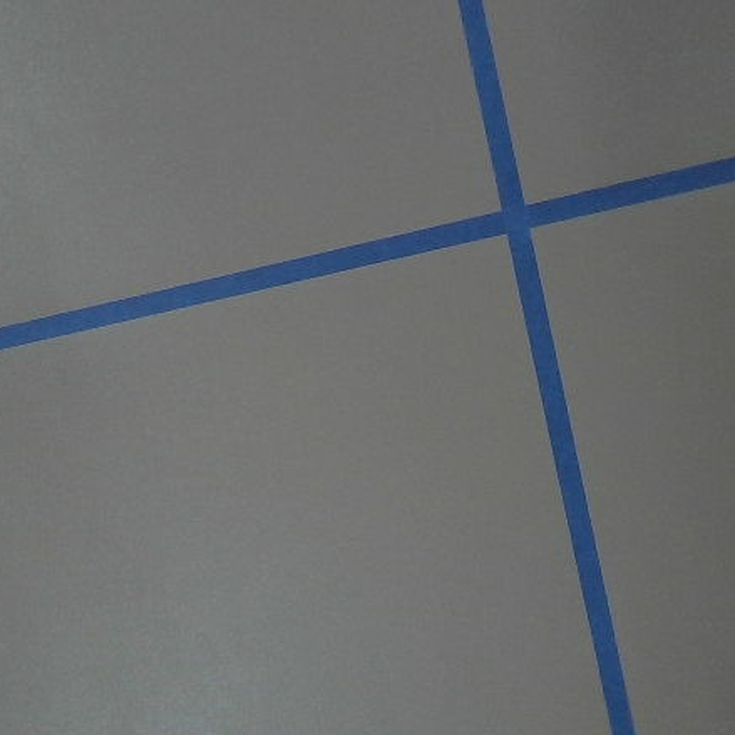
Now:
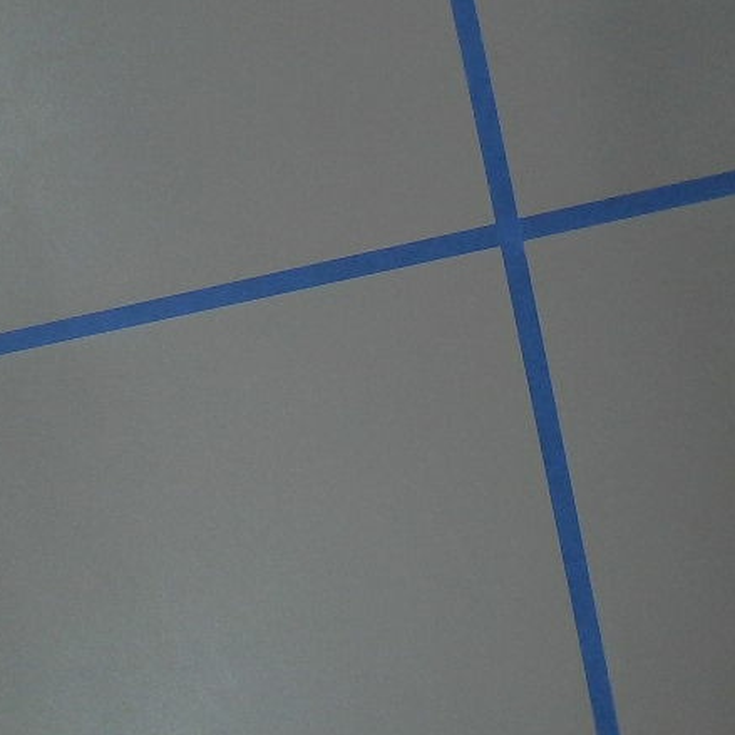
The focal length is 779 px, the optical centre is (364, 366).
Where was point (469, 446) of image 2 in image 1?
[478, 436]
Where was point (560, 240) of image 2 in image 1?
[567, 227]
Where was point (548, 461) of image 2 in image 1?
[557, 450]
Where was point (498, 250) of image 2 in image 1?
[504, 237]
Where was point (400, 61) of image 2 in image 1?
[405, 47]
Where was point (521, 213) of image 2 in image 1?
[527, 200]
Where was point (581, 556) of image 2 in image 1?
[592, 546]
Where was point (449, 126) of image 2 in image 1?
[454, 113]
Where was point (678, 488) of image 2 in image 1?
[689, 476]
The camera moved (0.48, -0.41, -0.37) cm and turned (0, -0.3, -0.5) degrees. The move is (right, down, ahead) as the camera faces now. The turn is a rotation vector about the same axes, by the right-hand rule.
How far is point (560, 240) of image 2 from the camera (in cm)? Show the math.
Same point in image 1: (567, 227)
Lens distortion: small
With the camera's turn undone = (567, 227) rotated by (0, 0.3, 0.5) degrees = (573, 229)
Parallax in x = 573 - 560 = 13 px
Pixels from centre = 573 - 364 = 209 px
Depth = (focal length × move right - pixels from centre × move ahead) / parallax = (779 × 0.48 - 209 × (-0.37)) / 13 = (373.92 - (-77.33)) / 13 = 451.25 / 13 = 34.7 cm
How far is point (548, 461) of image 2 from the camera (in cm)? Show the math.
Same point in image 1: (557, 450)
Lens distortion: small
With the camera's turn undone = (557, 450) rotated by (0, 0.3, 0.5) degrees = (561, 452)
Parallax in x = 561 - 548 = 13 px
Pixels from centre = 561 - 364 = 197 px
Depth = (focal length × move right - pixels from centre × move ahead) / parallax = (779 × 0.48 - 197 × (-0.37)) / 13 = (373.92 - (-72.89)) / 13 = 446.81 / 13 = 34.4 cm
